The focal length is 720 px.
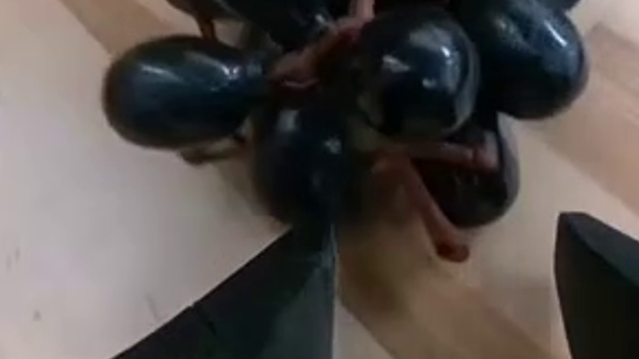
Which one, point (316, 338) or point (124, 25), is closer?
point (316, 338)

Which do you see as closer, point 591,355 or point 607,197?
point 591,355

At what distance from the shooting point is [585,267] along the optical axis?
90mm

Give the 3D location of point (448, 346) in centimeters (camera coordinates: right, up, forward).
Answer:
(2.0, -2.6, 11.2)

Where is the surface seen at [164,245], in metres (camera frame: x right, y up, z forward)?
(-0.026, -0.011, 0.124)

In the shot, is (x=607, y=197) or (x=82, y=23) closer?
(x=607, y=197)

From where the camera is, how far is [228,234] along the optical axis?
0.123 meters

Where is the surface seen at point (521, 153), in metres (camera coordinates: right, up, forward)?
(0.035, 0.005, 0.121)

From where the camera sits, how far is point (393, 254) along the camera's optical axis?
11.8cm

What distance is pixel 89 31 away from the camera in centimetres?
14.3

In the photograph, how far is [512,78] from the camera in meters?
0.091

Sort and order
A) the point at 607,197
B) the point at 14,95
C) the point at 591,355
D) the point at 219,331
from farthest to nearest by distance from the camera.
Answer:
the point at 14,95
the point at 607,197
the point at 591,355
the point at 219,331

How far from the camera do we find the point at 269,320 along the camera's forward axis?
0.236ft

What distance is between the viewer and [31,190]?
0.433 feet

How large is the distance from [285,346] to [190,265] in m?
0.052

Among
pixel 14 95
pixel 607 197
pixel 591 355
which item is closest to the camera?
pixel 591 355

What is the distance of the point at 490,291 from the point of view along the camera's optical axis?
0.373 feet

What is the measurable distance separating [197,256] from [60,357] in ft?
0.085

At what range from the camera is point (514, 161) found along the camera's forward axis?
111mm

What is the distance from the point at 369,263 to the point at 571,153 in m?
0.040

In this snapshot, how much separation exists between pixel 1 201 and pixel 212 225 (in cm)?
3.9

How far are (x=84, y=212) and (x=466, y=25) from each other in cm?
7.4

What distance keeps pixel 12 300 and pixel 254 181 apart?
0.160 feet
